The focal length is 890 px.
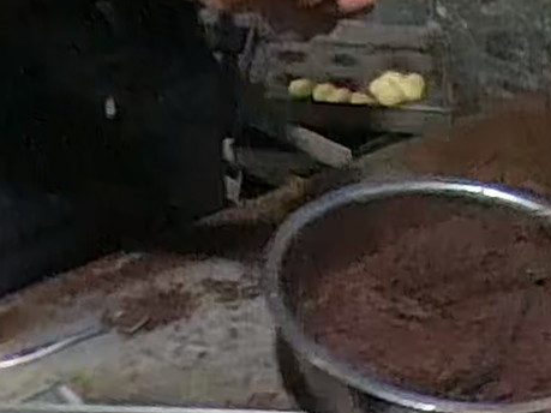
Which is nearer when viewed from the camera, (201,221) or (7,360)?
(7,360)

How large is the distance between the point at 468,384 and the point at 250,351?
0.880 ft

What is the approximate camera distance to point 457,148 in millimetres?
1408

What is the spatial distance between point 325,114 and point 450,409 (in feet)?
4.067

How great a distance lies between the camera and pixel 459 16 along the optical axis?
2.223 meters

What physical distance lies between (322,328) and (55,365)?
0.930 feet

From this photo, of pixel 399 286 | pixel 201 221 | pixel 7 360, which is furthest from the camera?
pixel 201 221

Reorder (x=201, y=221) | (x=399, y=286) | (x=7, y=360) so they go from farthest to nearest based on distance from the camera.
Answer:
(x=201, y=221) > (x=7, y=360) > (x=399, y=286)

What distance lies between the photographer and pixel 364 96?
210.2 cm

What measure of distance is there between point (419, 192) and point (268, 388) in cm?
25.9

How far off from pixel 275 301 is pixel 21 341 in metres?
0.295

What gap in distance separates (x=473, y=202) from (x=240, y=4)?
1.118 ft

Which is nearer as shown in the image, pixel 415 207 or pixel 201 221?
pixel 415 207

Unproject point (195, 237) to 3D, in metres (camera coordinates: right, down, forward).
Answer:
(-0.092, 0.039, 1.105)

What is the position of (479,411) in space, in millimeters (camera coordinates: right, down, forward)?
(156, 157, 664)

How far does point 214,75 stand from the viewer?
1.112m

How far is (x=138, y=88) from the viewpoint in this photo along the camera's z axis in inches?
37.97

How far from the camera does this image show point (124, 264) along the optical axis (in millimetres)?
1025

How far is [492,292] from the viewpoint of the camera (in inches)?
31.63

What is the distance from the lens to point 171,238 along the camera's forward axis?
108.9 cm

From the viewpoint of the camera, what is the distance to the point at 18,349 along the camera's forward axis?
0.915 metres

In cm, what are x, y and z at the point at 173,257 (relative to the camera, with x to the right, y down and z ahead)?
(-11.2, 6.0, 105.5)
